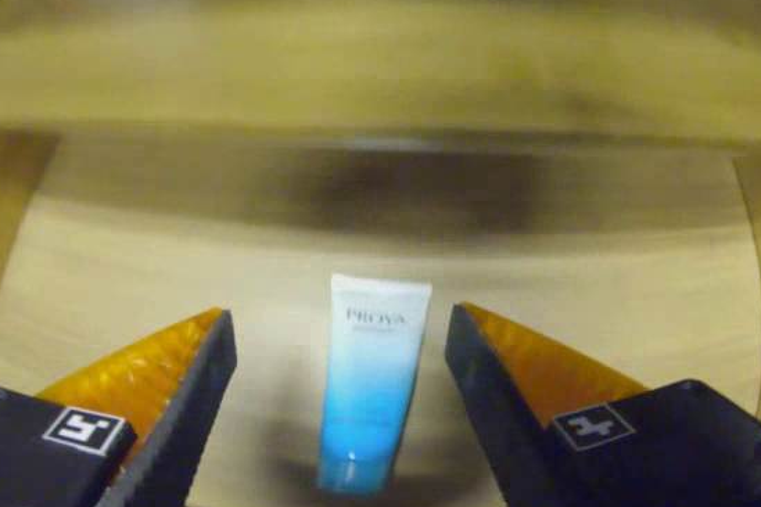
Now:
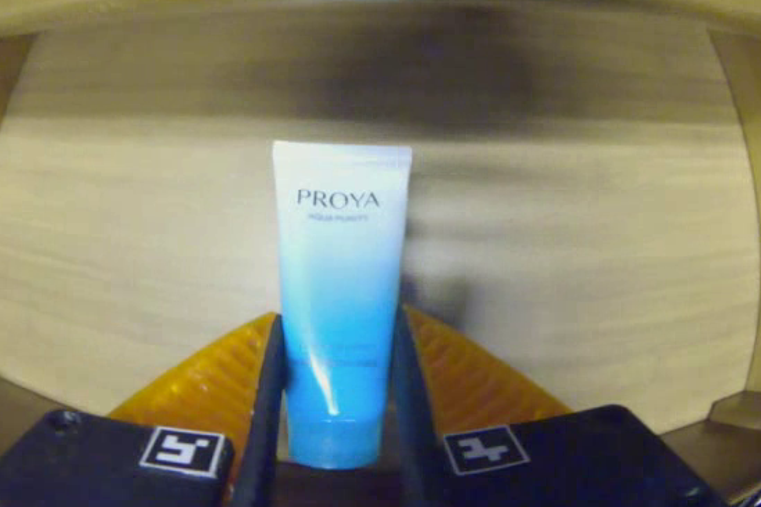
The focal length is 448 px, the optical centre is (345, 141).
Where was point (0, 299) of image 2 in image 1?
[18, 367]
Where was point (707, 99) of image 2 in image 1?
[719, 202]
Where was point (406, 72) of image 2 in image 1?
[434, 187]
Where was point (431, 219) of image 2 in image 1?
hidden
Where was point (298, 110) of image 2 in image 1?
[330, 222]
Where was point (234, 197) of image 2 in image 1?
[263, 301]
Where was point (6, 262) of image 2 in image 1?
[27, 333]
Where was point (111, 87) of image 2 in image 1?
[145, 180]
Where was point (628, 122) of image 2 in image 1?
[642, 231]
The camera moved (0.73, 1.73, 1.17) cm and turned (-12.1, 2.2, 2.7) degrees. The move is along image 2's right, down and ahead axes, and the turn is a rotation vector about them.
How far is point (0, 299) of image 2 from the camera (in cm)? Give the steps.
In image 1: (18, 367)
Lens distortion: too large to triangulate
Depth ≈ 19.0 cm
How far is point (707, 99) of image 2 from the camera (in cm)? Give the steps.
In image 1: (719, 202)
Lens distortion: too large to triangulate
Depth ≈ 20.9 cm
